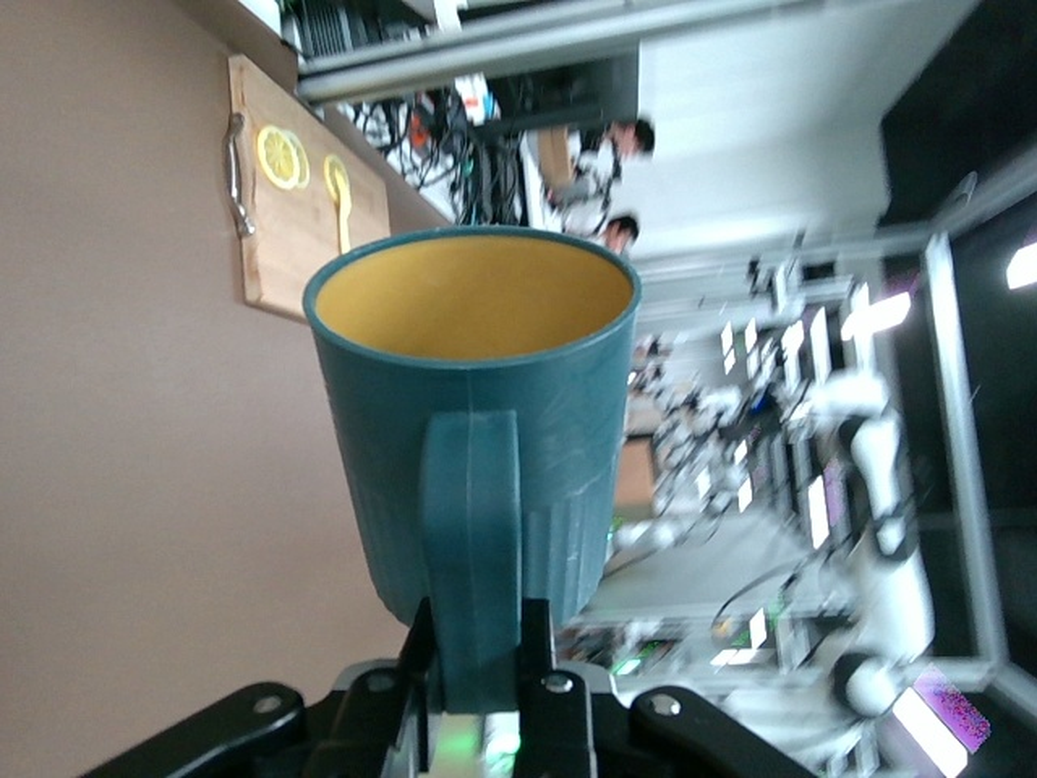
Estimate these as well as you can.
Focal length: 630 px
Q: For the handle at (470, 457) and the cup at (473, 344) to be equally far from the camera by moving only the handle at (470, 457), should the handle at (470, 457) go away from the camera or toward the camera?
A: away from the camera
Q: If the lens is focused on the cup at (473, 344), should I tell the photographer to turn the focus nearer or farther to sharpen the handle at (470, 457)?
A: nearer
